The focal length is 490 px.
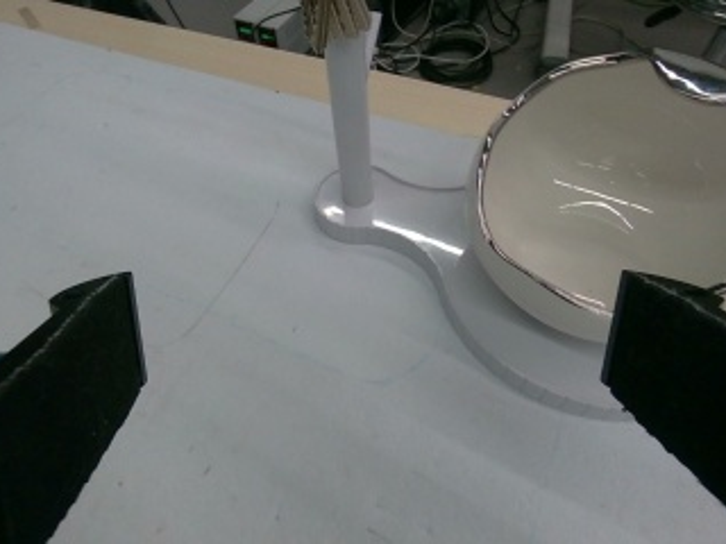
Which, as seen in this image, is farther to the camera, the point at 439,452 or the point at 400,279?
the point at 400,279

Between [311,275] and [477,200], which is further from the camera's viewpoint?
[311,275]

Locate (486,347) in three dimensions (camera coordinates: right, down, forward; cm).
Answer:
(6.4, 4.0, 26.3)

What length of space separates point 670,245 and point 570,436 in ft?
0.371

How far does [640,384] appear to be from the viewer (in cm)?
8.9

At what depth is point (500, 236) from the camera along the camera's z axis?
0.866ft

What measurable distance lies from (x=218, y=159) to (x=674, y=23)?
5.841 ft

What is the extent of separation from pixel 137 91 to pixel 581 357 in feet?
1.339

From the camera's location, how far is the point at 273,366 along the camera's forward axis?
0.899ft

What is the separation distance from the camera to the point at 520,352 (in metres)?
0.261

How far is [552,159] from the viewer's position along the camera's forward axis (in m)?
0.276

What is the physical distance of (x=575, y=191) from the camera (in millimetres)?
284

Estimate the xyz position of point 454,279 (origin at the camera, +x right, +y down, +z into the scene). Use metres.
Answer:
(0.051, 0.005, 0.287)

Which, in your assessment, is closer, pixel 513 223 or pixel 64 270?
pixel 513 223

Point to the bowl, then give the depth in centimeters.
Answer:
(627, 193), 28.1 centimeters

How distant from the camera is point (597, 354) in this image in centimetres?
26.0

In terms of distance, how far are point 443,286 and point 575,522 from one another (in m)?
0.129

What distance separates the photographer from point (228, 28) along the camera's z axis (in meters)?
1.813
